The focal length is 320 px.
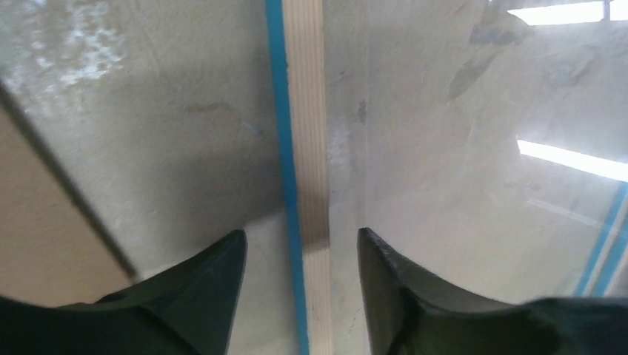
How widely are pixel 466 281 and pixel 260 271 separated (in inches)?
6.61

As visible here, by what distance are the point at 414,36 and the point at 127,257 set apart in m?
0.159

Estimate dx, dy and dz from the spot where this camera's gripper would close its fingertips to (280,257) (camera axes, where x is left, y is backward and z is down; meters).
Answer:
(0.012, -0.015, 0.014)

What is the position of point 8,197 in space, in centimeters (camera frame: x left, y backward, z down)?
(10.3, -10.5, 0.5)

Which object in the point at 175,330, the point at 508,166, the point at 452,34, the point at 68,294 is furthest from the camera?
the point at 508,166

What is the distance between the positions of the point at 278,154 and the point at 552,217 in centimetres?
24.3

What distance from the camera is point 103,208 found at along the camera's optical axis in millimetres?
121

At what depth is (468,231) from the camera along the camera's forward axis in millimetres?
219

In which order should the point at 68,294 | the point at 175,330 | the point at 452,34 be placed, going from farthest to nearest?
the point at 452,34
the point at 68,294
the point at 175,330

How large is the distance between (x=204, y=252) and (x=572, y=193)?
11.28 inches

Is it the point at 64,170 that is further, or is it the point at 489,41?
the point at 489,41

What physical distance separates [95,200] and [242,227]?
0.192ft

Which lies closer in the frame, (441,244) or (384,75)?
(384,75)

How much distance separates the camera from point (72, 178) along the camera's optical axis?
4.47 inches

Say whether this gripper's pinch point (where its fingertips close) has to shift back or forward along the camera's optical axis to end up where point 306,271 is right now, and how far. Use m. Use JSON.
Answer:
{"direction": "forward", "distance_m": 0.023}

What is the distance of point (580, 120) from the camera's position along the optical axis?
8.71 inches

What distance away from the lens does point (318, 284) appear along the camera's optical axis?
17.9 cm

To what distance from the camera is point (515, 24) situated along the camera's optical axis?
16.6 cm

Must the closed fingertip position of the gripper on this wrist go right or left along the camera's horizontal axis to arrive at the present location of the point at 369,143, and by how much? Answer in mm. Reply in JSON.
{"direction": "right", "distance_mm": 33}

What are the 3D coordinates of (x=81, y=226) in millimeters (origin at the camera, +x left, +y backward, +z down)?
(88, -117, 17)

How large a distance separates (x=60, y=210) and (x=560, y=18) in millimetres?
258

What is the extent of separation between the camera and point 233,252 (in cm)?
12.1

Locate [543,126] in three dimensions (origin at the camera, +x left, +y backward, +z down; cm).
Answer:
(-14.9, -20.8, -3.6)

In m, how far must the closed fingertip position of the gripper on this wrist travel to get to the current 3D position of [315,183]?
0.025

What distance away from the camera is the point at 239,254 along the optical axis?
0.130 meters

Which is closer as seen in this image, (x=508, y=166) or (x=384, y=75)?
(x=384, y=75)

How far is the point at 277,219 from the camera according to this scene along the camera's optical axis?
154 millimetres
